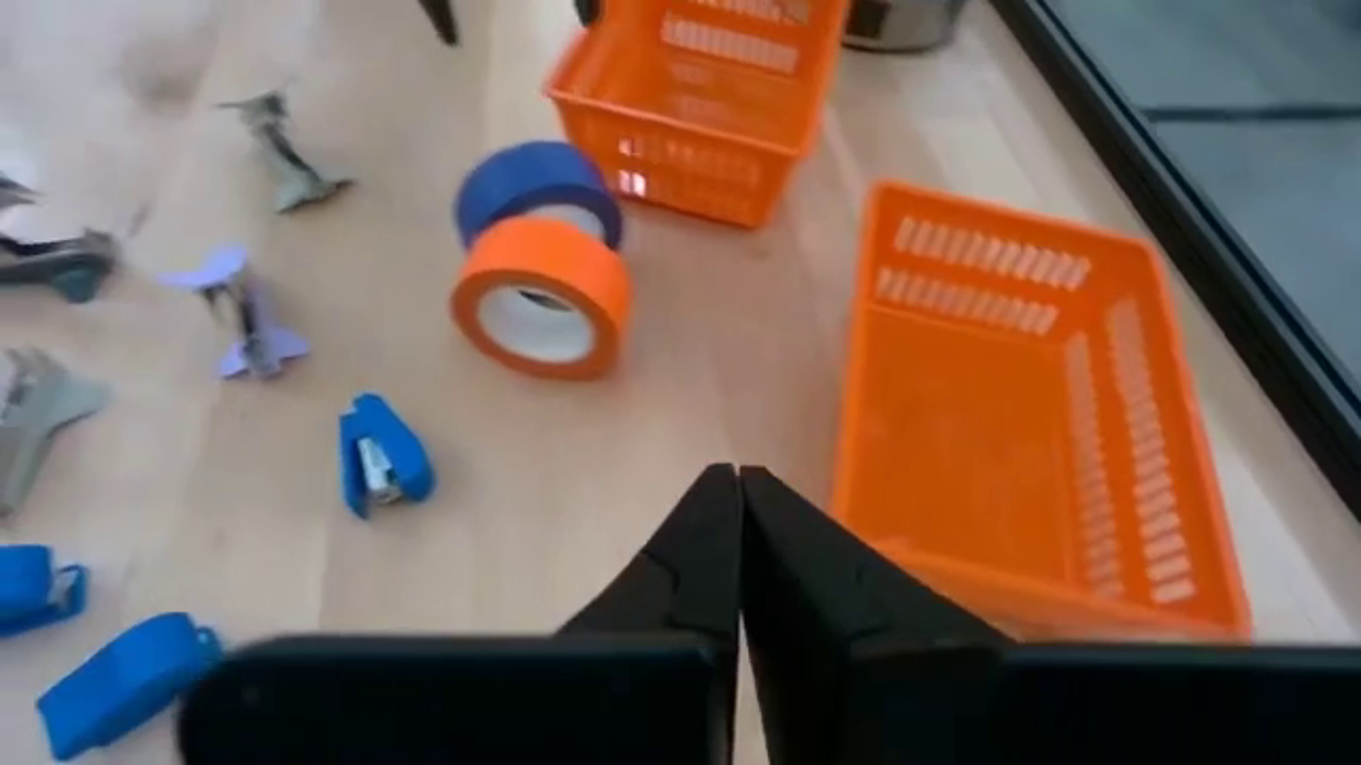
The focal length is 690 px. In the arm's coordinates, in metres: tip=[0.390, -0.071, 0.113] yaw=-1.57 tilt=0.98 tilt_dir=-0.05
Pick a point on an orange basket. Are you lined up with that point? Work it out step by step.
Orange basket: pixel (1032, 411)
Spot straight below the gripper: (678, 680)
Error right in the picture ≈ 0.144 m
Error up in the picture ≈ 0.105 m
Picture right, in the arm's axes = (cos(yaw), sin(yaw)) = (cos(-1.57), sin(-1.57)) = (0.001, -1.000)
Picture up, in the arm's axes = (-sin(yaw), cos(yaw)) = (1.000, 0.001)
Move = error right × picture right + error up × picture up = 0.144 × (0.001, -1.000) + 0.105 × (1.000, 0.001) = (0.105, -0.144) m
Target = tip + move = (0.390, -0.071) + (0.105, -0.144) = (0.495, -0.215) m
Distance to move = √(0.105² + (-0.144)²) = 0.178 m
Lined up (within 0.02 m)? 0.178 ≥ 0.02, so no
